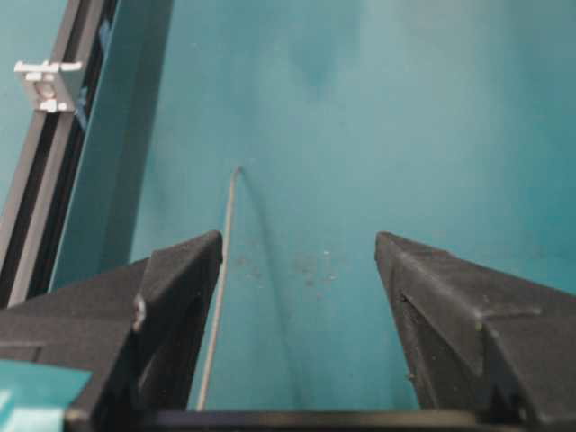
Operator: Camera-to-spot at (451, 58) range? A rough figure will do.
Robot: ~36 centimetres.
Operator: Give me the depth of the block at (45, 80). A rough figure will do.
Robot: ~26 centimetres.
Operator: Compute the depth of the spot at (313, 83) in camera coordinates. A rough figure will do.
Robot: ~34 centimetres.
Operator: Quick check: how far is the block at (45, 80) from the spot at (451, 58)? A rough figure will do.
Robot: ~23 centimetres.
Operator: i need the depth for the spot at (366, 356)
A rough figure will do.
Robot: ~26 centimetres.
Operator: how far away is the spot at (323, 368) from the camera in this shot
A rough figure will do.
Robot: ~26 centimetres.
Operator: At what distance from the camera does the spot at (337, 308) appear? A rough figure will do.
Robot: ~27 centimetres.
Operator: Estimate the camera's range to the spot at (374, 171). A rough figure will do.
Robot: ~31 centimetres.
